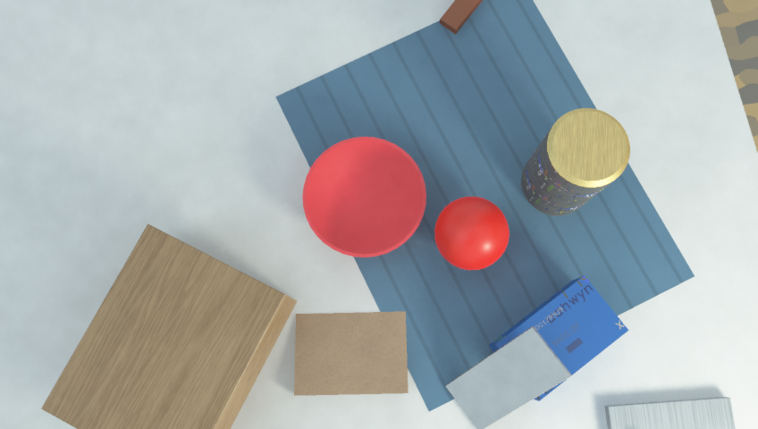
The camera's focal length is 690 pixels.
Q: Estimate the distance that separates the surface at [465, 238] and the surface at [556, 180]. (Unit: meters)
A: 0.090 m
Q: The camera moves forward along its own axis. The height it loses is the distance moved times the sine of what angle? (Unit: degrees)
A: 78°
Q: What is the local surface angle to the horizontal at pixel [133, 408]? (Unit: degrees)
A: 0°
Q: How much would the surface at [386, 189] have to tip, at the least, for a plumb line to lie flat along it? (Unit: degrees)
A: 90°
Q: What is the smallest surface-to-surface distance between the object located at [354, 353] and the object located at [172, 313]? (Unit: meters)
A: 0.004 m
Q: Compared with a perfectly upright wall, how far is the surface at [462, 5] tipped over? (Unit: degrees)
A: 90°
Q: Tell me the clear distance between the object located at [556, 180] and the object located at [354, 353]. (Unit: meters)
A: 0.157 m
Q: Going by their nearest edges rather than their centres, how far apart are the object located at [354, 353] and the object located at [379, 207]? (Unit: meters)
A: 0.056 m
